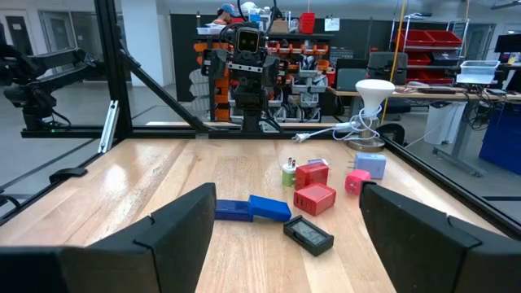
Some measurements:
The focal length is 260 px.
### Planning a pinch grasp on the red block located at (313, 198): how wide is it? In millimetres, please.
Probably around 56 millimetres.

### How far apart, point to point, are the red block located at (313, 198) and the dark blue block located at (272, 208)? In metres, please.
It comes to 0.070 metres.

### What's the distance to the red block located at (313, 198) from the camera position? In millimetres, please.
407 millimetres, roughly.

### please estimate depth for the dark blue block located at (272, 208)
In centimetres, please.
It's about 38.4 centimetres away.

